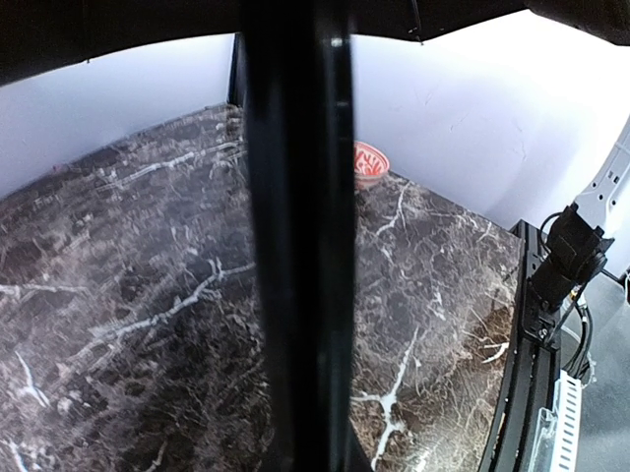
What's the depth to the spot at pixel x=431, y=286? Answer in a sentence.
From the viewpoint of this photo, the spot at pixel x=431, y=286 is 40.3 centimetres away.
When you look at this photo, can you tell me which of the two, the spot at pixel x=133, y=452 or the spot at pixel x=26, y=321, is positioned farther away from the camera that took it? Answer in a sentence.
Of the pair the spot at pixel x=133, y=452 and the spot at pixel x=26, y=321, the one farther out is the spot at pixel x=26, y=321.
What distance is there between the spot at pixel x=521, y=247 and the spot at pixel x=95, y=213? Answer in a sentence.
The 3D distance between the spot at pixel x=521, y=247 and the spot at pixel x=95, y=213 comes to 67.5 centimetres.
is the spot at pixel x=446, y=182 closer than 200 centimetres to the camera
Yes
Camera-to-spot at pixel x=503, y=215 range? Answer in a sentence.
The depth at the spot at pixel x=503, y=215 is 60.7 centimetres.
